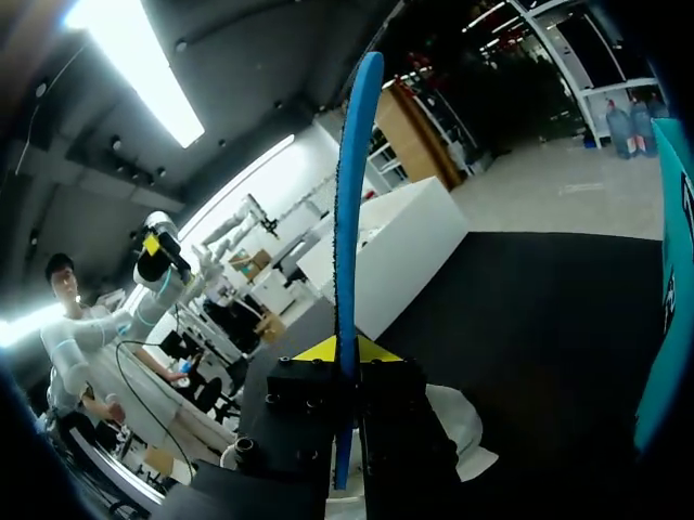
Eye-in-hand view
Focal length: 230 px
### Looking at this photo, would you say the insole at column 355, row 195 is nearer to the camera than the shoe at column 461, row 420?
Yes.

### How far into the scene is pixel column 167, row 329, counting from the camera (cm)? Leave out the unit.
369.1

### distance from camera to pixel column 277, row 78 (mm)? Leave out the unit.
3101

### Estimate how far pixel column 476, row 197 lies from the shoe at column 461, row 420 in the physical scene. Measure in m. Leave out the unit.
2.696

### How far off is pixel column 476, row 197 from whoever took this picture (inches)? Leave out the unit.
90.1

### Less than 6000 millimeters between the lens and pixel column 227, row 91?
Yes.

